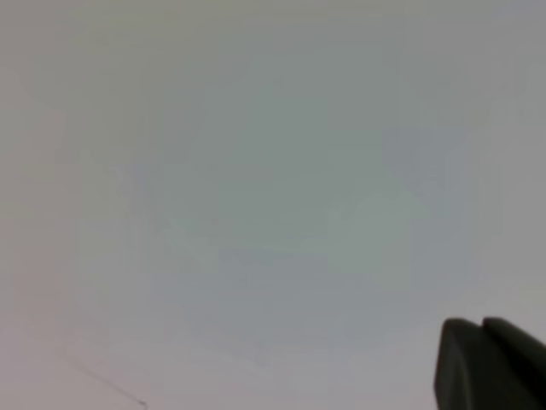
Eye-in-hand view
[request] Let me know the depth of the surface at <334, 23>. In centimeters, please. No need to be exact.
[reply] 39
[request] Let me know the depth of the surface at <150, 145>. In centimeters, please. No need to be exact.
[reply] 42
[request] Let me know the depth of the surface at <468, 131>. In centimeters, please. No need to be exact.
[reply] 40
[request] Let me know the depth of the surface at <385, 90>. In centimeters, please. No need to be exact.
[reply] 39
